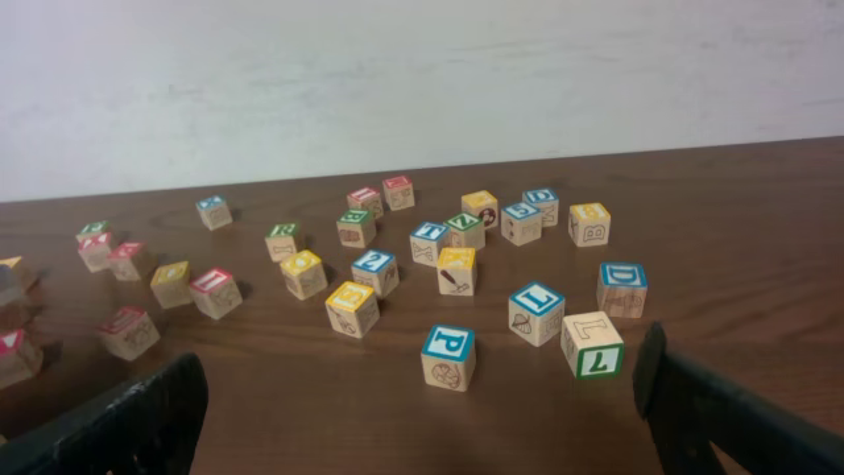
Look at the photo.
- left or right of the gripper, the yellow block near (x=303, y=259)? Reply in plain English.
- Easy: left.
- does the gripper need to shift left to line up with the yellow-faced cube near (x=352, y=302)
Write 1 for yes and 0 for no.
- 1
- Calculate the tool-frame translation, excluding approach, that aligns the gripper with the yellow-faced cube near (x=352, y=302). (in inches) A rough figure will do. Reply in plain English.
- Shift 2 inches to the left and 5 inches down.
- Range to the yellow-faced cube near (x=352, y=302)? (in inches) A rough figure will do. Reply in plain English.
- Estimated at 13 inches.
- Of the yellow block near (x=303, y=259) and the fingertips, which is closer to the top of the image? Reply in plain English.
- The yellow block near (x=303, y=259) is nearer the top of the image than the fingertips.
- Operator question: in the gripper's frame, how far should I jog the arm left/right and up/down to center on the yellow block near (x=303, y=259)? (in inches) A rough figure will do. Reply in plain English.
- In the end effector's frame, pointing the fingers straight at the yellow block near (x=303, y=259) calls for a shift of 4 inches to the left and 4 inches down.
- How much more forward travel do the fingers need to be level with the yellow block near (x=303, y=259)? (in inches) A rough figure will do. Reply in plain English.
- 11 inches from the fingertips.
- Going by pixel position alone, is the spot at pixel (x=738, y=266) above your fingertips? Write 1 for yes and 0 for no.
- 1.
